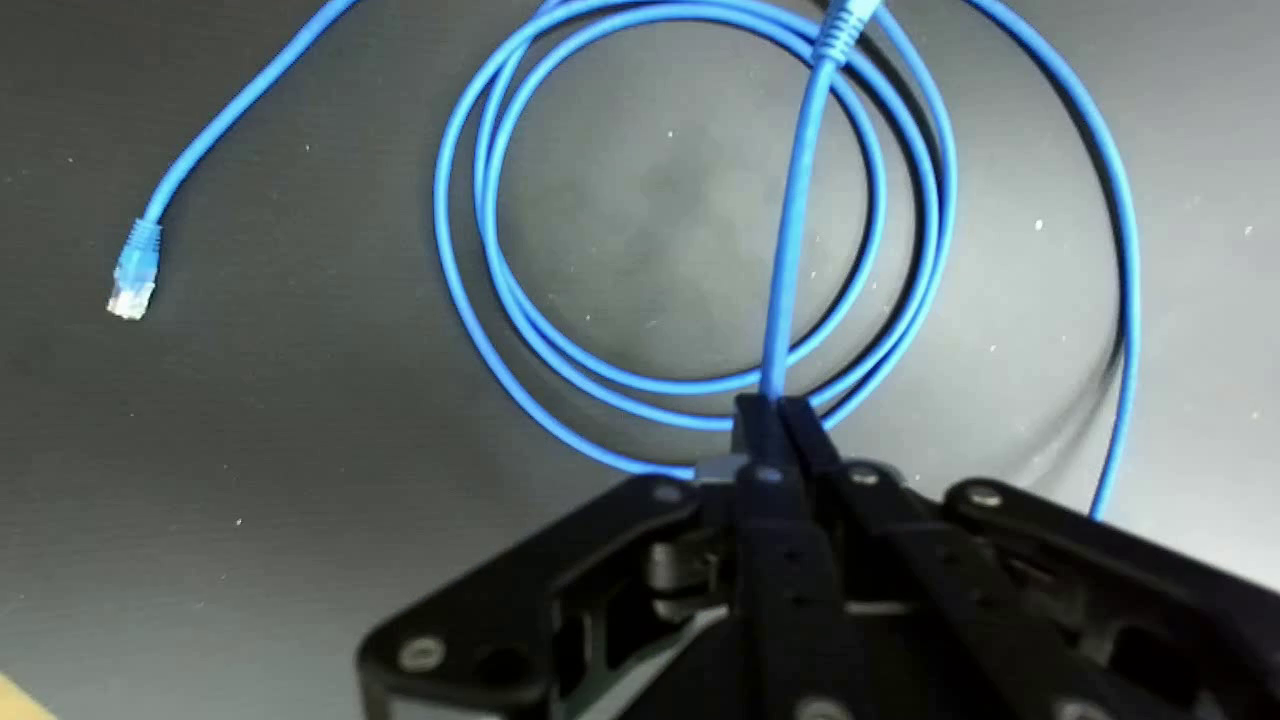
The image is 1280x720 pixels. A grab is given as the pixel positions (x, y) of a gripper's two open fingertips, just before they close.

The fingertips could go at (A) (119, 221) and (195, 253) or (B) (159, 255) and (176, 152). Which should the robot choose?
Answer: A

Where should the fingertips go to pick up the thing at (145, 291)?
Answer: [[134, 190], [201, 222]]

